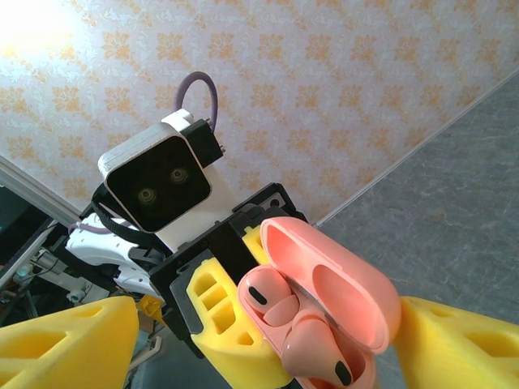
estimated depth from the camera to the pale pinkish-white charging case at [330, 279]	4 inches
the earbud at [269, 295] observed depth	4 inches
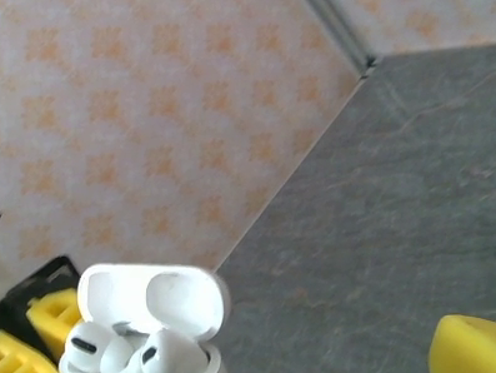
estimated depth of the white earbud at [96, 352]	6 inches
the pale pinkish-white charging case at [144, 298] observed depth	6 inches
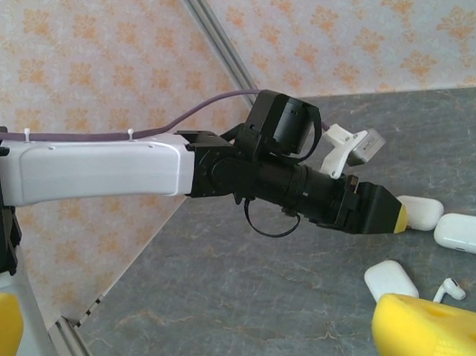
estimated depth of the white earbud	15 inches
